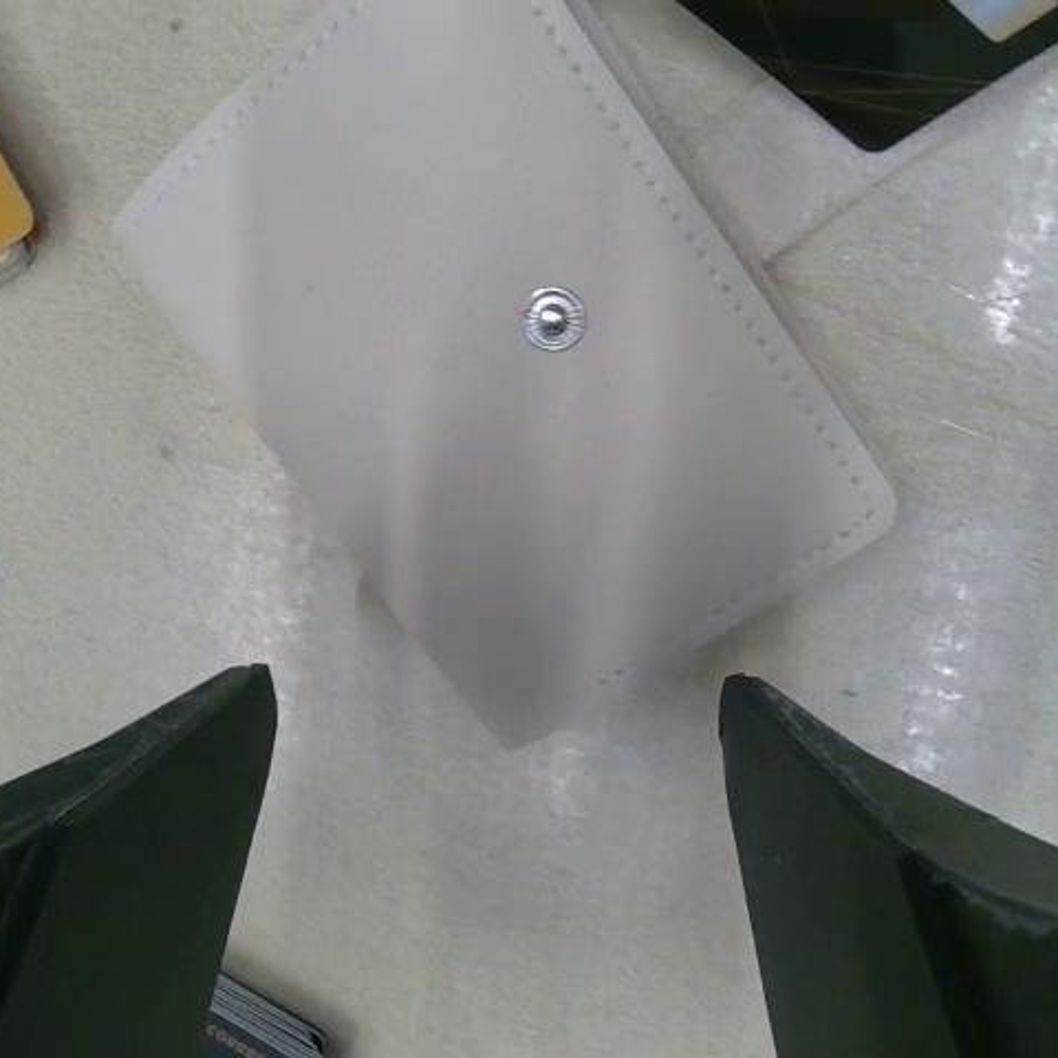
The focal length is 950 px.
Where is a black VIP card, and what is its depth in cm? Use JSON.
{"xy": [884, 60], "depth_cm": 13.4}
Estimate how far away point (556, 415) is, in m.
0.142
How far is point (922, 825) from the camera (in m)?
0.087
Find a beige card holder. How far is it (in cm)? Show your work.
Position in the image: (444, 270)
Opposite edges: (292, 475), (700, 204)
Size in the image = √((700 − 292)² + (475 − 204)²) = 490 px
Real size ≈ 7.5 cm
Depth = focal length × real size / size in the image = 950 × 7.5 / 490 = 14.5 cm
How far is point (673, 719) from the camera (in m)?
0.168
